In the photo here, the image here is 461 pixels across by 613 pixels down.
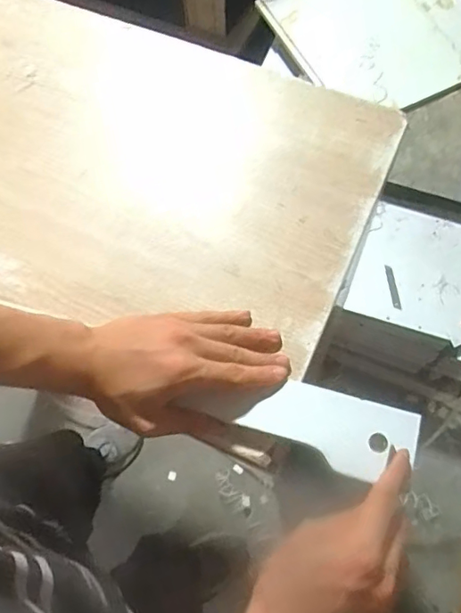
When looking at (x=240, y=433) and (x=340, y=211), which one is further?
(x=340, y=211)

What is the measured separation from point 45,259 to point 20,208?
6.9 cm

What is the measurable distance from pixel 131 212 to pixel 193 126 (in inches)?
4.58

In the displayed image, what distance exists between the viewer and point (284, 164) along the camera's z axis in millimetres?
544

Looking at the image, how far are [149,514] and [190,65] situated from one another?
3.449 feet

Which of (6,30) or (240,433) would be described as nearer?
(240,433)

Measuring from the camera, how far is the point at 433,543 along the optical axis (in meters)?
1.180

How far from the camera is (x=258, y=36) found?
147.4 centimetres

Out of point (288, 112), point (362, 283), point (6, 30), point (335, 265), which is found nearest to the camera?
point (335, 265)

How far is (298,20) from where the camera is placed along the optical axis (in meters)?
1.240

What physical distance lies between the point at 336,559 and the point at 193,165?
381 millimetres

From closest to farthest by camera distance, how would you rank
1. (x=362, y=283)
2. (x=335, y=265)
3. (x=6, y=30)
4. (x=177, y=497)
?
(x=335, y=265)
(x=6, y=30)
(x=362, y=283)
(x=177, y=497)

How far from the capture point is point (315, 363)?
1287 mm

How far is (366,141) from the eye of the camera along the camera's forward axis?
53.8 cm

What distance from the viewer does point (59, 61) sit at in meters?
0.604

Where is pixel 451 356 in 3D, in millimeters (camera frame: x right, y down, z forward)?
(458, 104, 1106)

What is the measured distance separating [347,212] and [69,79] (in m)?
0.344

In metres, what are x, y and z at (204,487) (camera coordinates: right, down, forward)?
(-0.060, 0.425, 1.295)

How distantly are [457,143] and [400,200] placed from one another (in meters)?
0.175

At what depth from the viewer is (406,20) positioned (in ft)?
3.981

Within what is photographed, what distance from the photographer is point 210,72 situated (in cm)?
57.5

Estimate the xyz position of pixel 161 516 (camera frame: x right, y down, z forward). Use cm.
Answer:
(-15.9, 48.9, 129.4)

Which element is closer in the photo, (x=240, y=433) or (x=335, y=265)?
(x=240, y=433)
